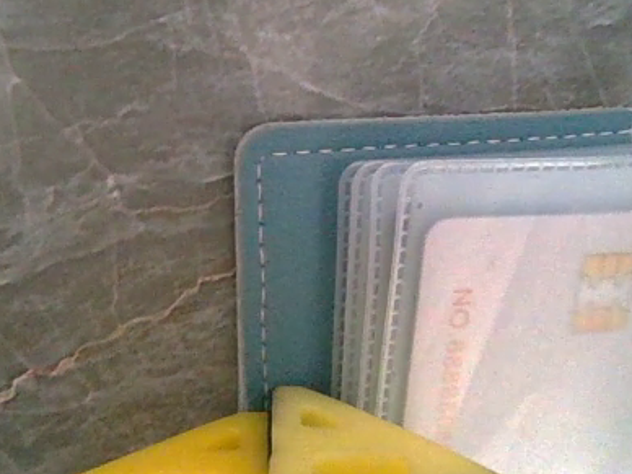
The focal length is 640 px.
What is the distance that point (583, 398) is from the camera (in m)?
0.100

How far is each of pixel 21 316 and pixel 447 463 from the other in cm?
5.5

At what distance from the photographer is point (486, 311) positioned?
0.091 meters

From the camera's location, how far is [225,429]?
0.081 m

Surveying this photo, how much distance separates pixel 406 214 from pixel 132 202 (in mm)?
36

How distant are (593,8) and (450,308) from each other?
0.157 ft

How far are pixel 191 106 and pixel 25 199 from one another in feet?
0.078

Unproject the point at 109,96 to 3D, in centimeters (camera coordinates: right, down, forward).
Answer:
(-2.5, -1.7, 7.6)

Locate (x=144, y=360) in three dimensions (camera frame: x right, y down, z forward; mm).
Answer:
(-24, 17, 89)

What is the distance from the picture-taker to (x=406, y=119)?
0.291 feet

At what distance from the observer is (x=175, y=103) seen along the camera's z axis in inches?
3.10

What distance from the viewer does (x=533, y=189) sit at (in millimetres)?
90

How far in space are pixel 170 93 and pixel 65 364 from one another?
3.9cm

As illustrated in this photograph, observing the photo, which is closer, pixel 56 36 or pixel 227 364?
pixel 56 36

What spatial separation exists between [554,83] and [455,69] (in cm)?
1.6

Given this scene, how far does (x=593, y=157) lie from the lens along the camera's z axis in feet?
0.307

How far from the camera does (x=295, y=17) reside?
0.263ft

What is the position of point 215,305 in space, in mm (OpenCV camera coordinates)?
(-14, 9, 89)

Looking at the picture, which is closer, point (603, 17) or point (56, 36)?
point (56, 36)

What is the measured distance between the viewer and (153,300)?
86 mm
